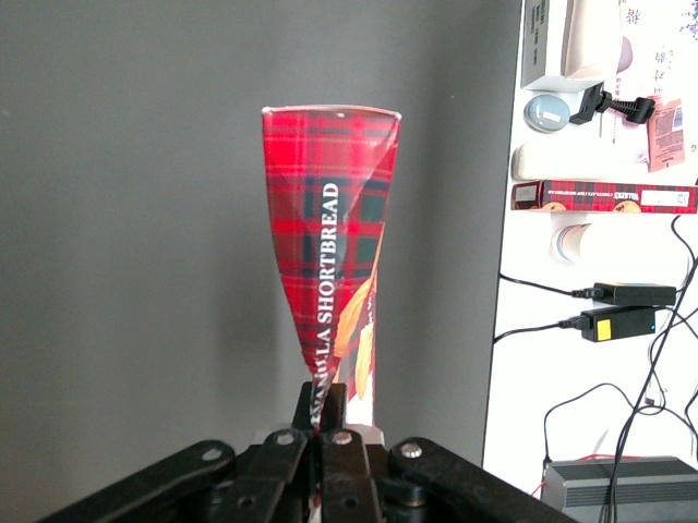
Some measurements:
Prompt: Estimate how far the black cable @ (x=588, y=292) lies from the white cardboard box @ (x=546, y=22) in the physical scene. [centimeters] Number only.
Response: 40.0

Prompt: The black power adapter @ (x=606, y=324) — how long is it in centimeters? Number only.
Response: 12.5

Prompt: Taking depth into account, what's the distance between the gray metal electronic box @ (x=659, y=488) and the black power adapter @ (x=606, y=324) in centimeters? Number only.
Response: 28.1

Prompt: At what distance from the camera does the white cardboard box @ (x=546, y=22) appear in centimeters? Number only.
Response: 57.4

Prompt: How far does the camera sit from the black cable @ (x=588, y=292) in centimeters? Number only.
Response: 66.5

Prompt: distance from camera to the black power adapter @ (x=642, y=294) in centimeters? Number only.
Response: 65.1

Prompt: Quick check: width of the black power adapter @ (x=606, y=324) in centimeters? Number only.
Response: 4.6

